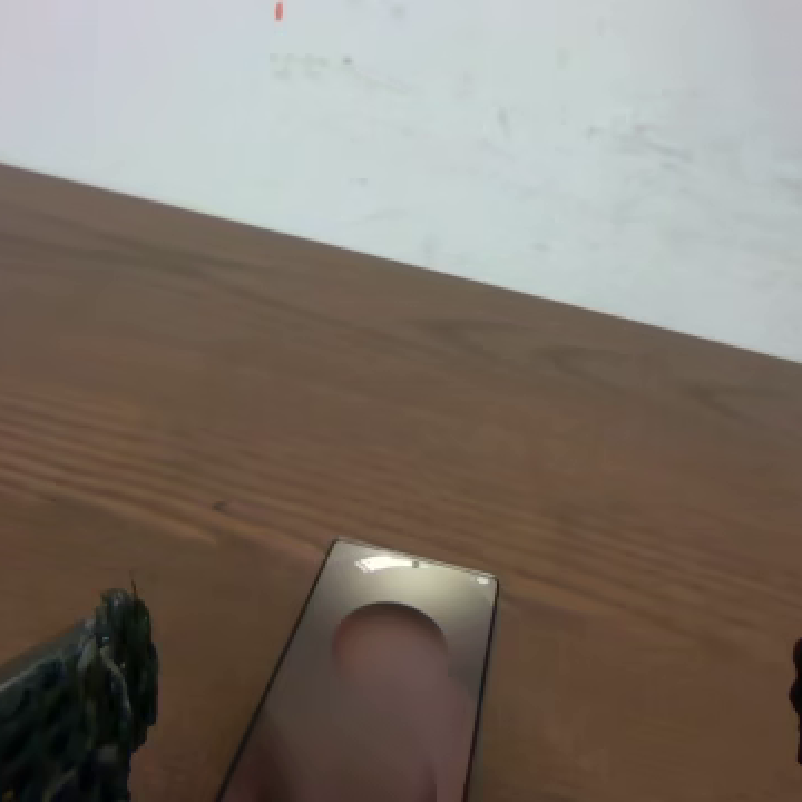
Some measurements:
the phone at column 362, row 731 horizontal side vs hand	left
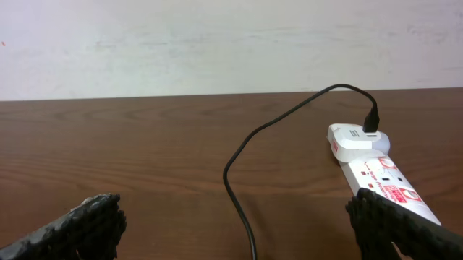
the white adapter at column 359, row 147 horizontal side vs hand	right
